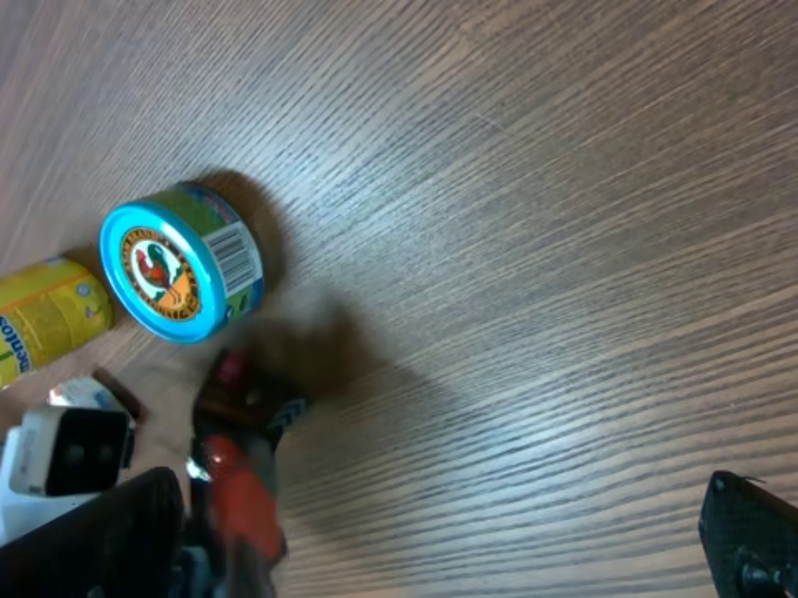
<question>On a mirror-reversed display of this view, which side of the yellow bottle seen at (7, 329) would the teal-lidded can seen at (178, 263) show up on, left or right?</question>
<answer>left</answer>
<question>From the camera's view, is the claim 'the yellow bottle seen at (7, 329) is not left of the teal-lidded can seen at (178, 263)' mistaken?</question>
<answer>yes</answer>
